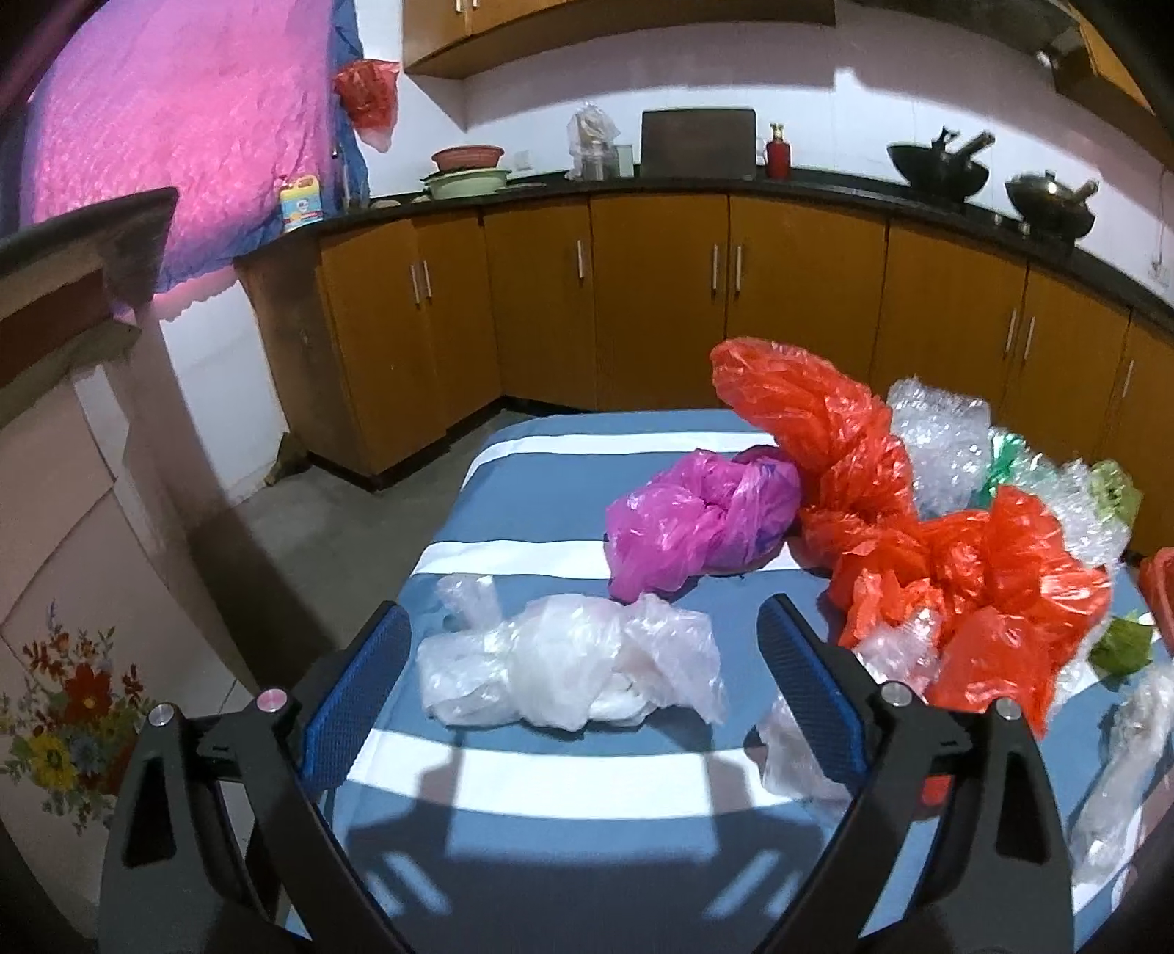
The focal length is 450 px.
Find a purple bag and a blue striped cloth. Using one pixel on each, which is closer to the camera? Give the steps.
Purple bag: pixel (711, 514), depth ≈ 22.5 cm
Blue striped cloth: pixel (519, 839), depth ≈ 12.9 cm
Depths: 12.9 < 22.5
Closer to the camera: blue striped cloth
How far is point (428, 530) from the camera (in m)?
1.117
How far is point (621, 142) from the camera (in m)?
1.381
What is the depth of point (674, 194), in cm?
93.6
